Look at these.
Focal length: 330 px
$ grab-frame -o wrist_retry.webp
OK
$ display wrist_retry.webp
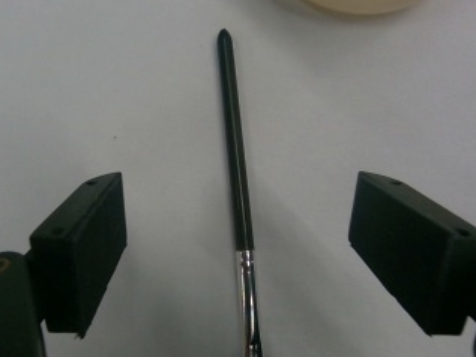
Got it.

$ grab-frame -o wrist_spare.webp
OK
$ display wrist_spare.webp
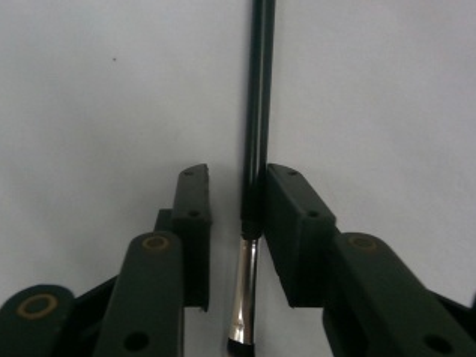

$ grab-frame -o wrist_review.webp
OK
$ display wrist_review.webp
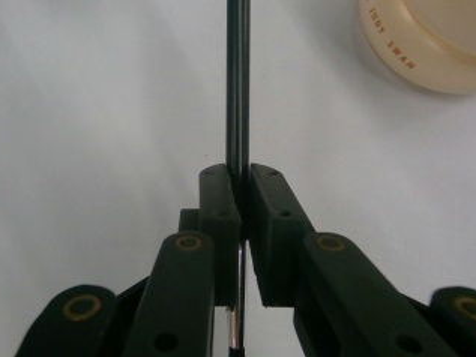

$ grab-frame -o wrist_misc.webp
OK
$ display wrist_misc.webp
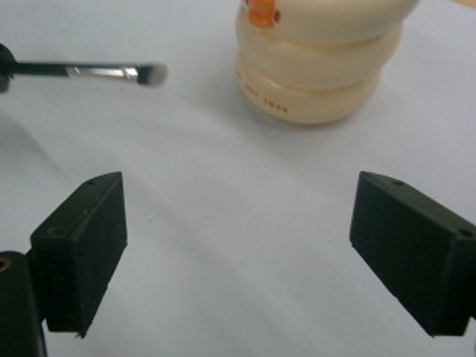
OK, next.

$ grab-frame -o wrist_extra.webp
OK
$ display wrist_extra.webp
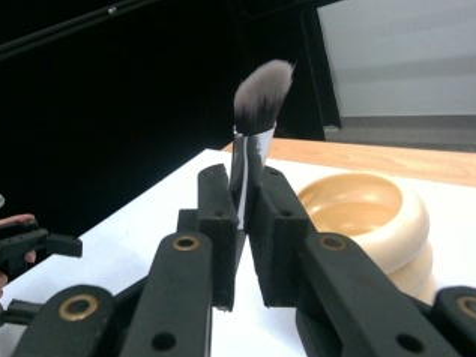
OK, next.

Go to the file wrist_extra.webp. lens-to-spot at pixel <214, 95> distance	140.2 centimeters
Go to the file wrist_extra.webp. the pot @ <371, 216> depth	27.3 centimeters
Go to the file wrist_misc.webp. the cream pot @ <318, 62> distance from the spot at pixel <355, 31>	2.4 centimeters
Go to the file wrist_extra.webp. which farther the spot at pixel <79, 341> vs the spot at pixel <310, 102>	The spot at pixel <310, 102>
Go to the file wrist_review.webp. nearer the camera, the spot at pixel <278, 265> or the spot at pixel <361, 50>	The spot at pixel <278, 265>
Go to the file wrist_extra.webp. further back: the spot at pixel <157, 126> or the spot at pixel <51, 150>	The spot at pixel <157, 126>
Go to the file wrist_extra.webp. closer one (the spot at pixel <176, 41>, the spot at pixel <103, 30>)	The spot at pixel <103, 30>
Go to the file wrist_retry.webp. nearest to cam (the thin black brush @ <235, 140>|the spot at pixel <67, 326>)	The spot at pixel <67, 326>
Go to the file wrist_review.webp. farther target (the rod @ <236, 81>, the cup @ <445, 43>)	The cup
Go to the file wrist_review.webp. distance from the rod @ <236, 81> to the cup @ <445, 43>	12.0 centimeters
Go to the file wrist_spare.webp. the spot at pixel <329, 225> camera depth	7.2 centimeters
